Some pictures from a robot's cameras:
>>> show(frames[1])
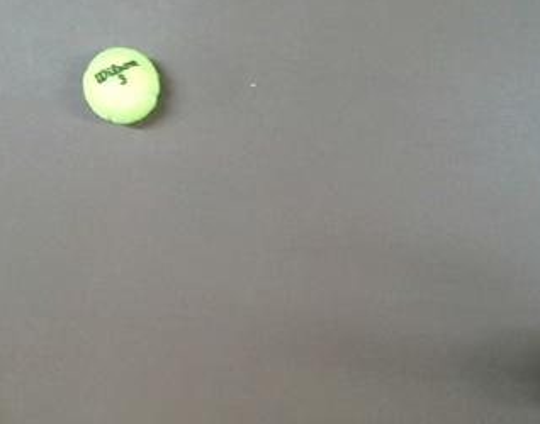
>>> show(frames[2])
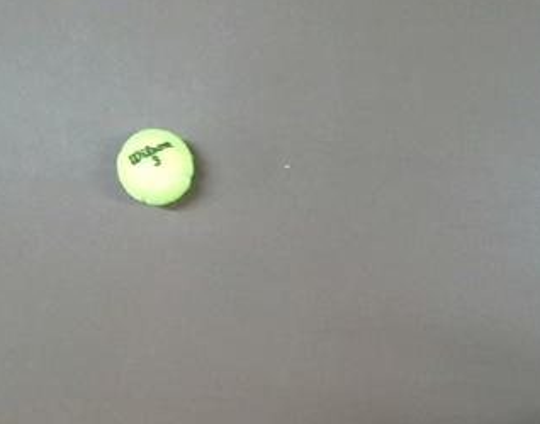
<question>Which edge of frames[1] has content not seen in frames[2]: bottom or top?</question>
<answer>bottom</answer>
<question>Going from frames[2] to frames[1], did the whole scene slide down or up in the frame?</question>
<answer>up</answer>
